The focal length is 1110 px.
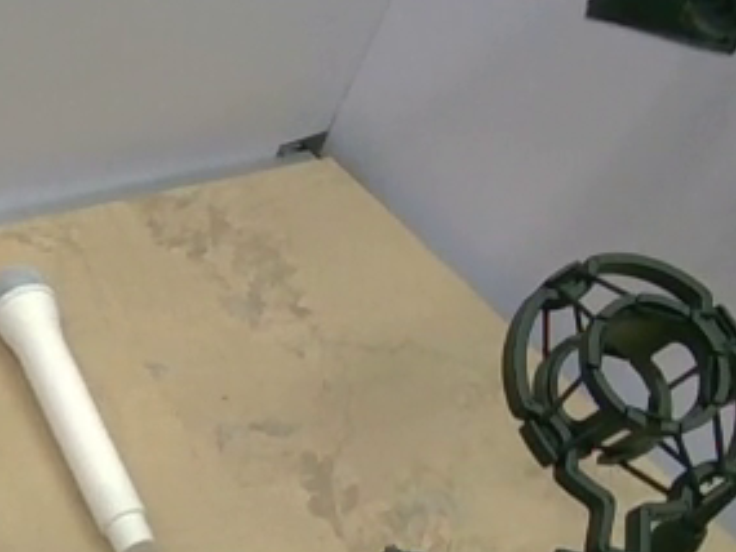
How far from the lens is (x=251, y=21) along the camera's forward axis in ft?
3.128

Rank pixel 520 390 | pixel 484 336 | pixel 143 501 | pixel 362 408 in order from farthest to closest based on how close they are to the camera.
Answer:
pixel 484 336 → pixel 362 408 → pixel 143 501 → pixel 520 390

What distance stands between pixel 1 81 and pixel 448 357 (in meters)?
0.417

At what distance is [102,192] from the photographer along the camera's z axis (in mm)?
937

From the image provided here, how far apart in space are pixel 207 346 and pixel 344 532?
0.180m

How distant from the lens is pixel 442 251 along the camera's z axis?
42.31 inches

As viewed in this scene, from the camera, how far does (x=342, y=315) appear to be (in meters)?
0.932

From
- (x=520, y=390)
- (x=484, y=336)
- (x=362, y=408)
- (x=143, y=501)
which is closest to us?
(x=520, y=390)

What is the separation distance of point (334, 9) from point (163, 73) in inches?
7.03

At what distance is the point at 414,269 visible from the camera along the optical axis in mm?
1020

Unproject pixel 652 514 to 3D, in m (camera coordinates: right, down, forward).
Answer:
(0.094, 0.083, 0.406)

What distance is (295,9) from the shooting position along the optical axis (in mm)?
979

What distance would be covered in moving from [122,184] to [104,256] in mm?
109

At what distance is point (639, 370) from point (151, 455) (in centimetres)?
40.1

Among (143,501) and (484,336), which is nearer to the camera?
(143,501)

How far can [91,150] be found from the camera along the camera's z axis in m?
0.916

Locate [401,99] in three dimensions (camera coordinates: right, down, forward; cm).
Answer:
(2.3, -16.1, 108.0)

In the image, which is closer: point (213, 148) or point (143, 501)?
point (143, 501)

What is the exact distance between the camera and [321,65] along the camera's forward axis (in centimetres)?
106.4

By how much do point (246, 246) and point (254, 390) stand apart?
0.172 metres

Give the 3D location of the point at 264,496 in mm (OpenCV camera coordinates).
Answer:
(-70, 149, 747)

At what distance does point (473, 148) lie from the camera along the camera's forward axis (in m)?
1.037
